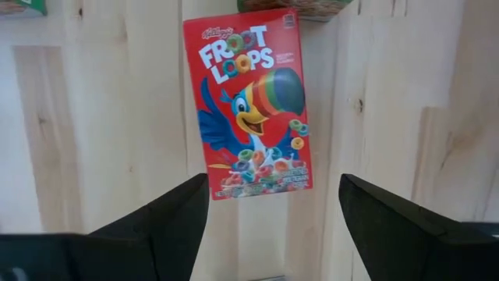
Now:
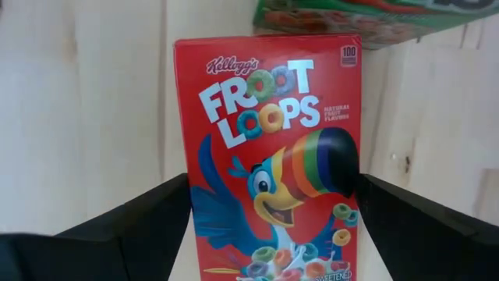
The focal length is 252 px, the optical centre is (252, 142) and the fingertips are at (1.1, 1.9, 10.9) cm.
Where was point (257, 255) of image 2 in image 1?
[241, 155]
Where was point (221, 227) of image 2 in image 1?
[217, 136]
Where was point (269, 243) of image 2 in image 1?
[248, 146]
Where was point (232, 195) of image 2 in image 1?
[223, 114]
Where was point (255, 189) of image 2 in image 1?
[236, 110]
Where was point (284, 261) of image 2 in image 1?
[260, 160]
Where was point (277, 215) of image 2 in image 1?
[252, 127]
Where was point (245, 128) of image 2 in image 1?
[227, 71]
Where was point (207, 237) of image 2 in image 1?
[209, 143]
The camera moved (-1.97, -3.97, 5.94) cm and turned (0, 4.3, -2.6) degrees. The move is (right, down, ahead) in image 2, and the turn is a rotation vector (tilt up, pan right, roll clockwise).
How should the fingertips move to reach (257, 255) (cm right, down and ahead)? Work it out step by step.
In image 1: (241, 155)
Lens distortion: small
With the camera's turn undone = (241, 155) rotated by (0, -4.3, 2.6) degrees = (221, 154)
Disparity in y = 154 - 255 = -101 px
Pixels from centre = 154 - 142 = 12 px
Depth = (focal length * move down - pixels from centre * move ahead) / disparity = (252 * (-3.97) - 12 * 5.94) / (-101) = (-1000.44 - 71.28) / (-101) = -1071.72 / (-101) = 10.6 cm
Right of the camera = (x - centre x) * depth / focal length = (257 - 252) * 10.6 / 252 = 0.2 cm
Down from the camera = (y - centre y) * depth / focal length = (255 - 142) * 10.6 / 252 = 4.8 cm
Offset = (right, down, depth) - fingertips = (0.2, 4.8, 10.6) - (1.1, 1.9, 10.9) = (-0.9, 2.9, -0.3) cm
Between the fingers? no
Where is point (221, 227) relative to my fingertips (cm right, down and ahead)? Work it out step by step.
In image 1: (217, 136)
Lens distortion: small
With the camera's turn undone = (217, 136) rotated by (0, -4.3, 2.6) degrees = (198, 134)
Disparity in y = 134 - 227 = -93 px
Pixels from centre = 134 - 142 = -8 px
Depth = (focal length * move down - pixels from centre * move ahead) / disparity = (252 * (-3.97) - (-8) * 5.94) / (-93) = (-1000.44 - (-47.52)) / (-93) = -952.92 / (-93) = 10.2 cm
Right of the camera = (x - centre x) * depth / focal length = (221 - 252) * 10.2 / 252 = -1.3 cm
Down from the camera = (y - centre y) * depth / focal length = (227 - 142) * 10.2 / 252 = 3.4 cm
Offset = (right, down, depth) - fingertips = (-1.3, 3.4, 10.2) - (1.1, 1.9, 10.9) = (-2.4, 1.5, -0.7) cm
Between the fingers? maybe
